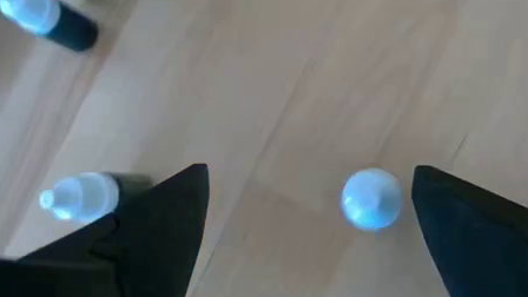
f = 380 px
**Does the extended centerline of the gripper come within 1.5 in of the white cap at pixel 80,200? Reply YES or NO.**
NO

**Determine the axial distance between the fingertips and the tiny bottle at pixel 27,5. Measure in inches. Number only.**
2.7

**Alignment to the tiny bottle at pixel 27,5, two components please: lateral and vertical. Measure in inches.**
4.5 left, 1.7 up

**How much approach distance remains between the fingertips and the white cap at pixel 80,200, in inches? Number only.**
0.7

